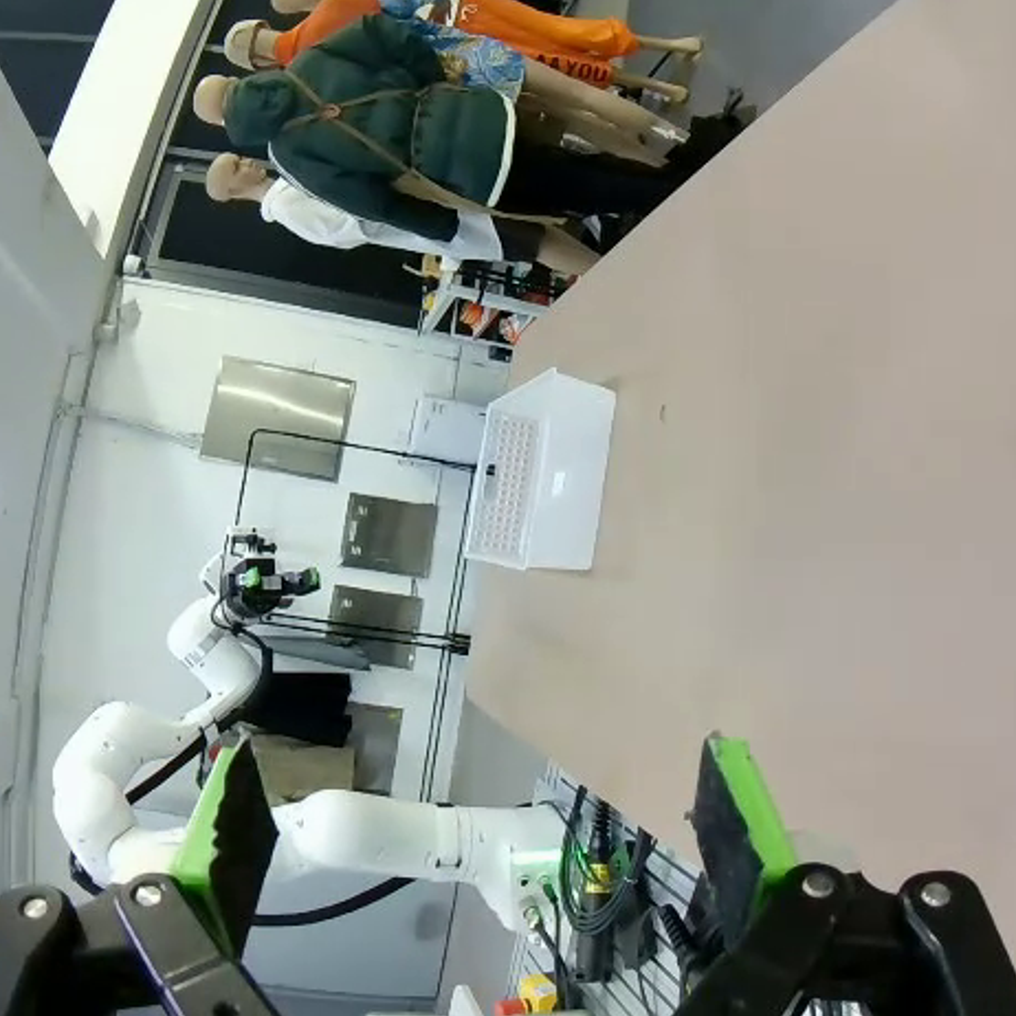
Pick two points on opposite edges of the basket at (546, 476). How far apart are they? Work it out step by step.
Physical size ≈ 19.8 cm
Opposite edges: (527, 568), (556, 373)
Size in pixels = √((556 - 527)² + (568 - 373)²) = 197 px
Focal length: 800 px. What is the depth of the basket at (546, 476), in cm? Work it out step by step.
Depth = focal length × physical size / size in pixels = 800 × 19.8 / 197 = 80.4 cm
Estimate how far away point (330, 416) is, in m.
4.360
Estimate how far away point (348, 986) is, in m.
3.877
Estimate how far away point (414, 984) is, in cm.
396.2
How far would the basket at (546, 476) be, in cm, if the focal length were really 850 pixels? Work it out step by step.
Depth = focal length × physical size / size in pixels = 850 × 19.8 / 197 = 85.4 cm
